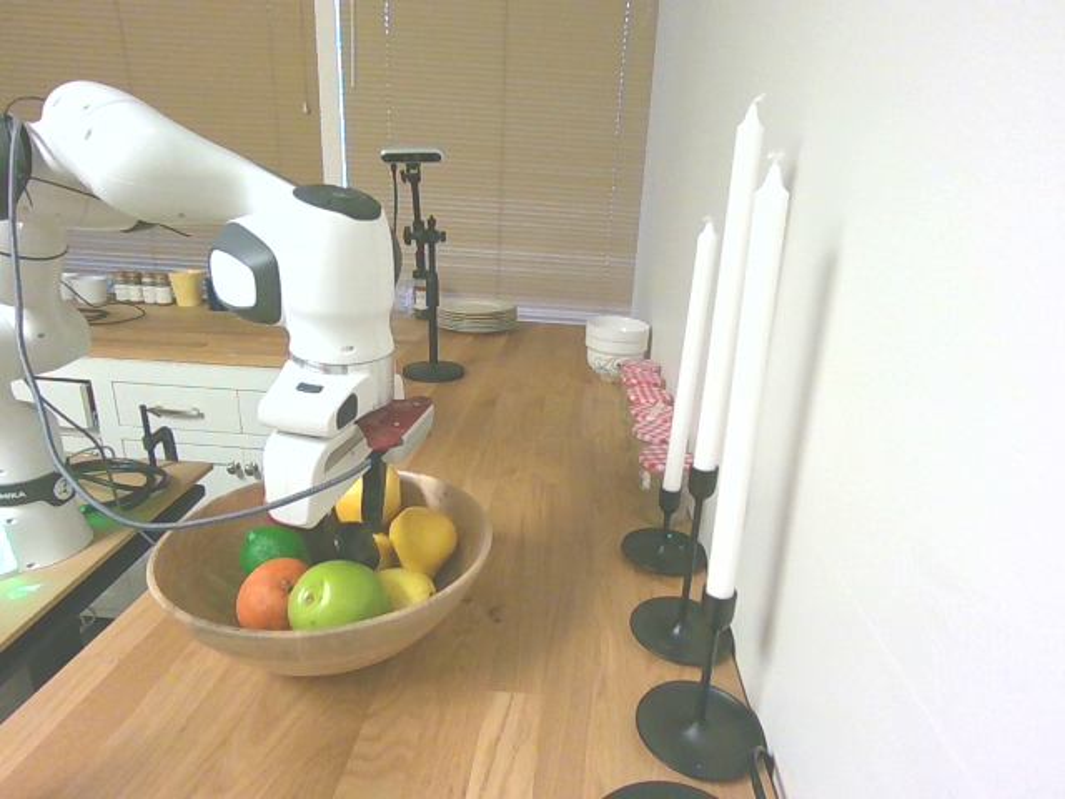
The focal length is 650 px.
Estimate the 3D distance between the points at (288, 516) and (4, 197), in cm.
50.2
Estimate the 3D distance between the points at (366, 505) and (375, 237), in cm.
29.2
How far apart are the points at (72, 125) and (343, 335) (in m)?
0.384
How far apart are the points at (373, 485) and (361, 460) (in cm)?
6.8
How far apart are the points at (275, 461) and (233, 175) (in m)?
0.340
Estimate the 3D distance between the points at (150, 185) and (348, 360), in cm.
30.9
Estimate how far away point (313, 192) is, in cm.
49.9
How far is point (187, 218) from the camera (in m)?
0.682
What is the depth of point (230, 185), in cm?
67.2
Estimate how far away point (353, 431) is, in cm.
57.9
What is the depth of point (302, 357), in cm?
52.7
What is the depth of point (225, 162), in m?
0.664
